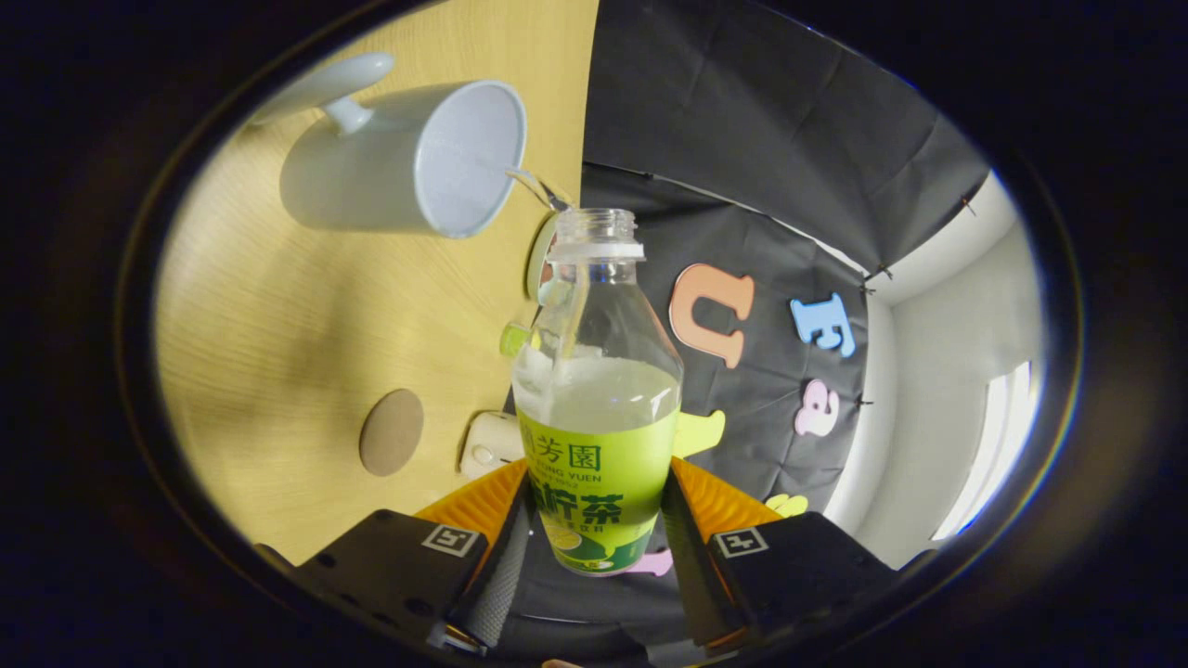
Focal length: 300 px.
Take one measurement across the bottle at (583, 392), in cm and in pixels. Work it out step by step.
Real span ≈ 5.8 cm
Endpoints: (513, 392), (680, 392)
Apparent span = 680 − 513 = 167 px
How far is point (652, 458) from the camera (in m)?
0.100
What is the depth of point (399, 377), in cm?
26.6
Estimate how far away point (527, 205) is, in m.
0.453
